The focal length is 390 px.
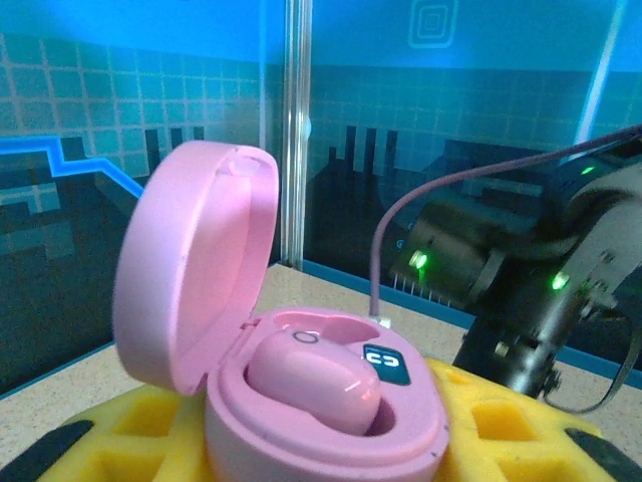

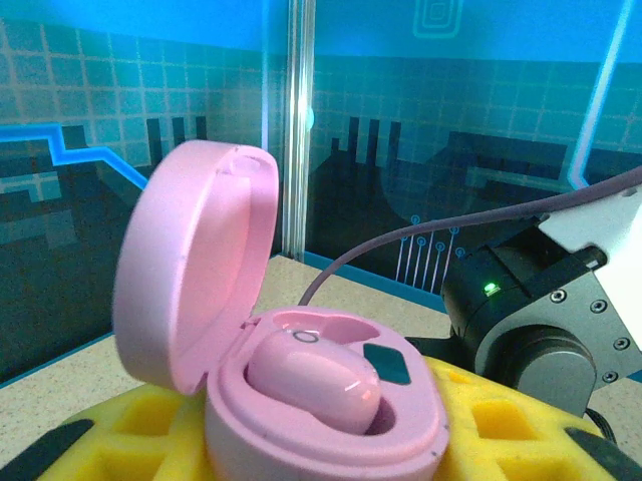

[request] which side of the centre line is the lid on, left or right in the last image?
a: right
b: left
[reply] b
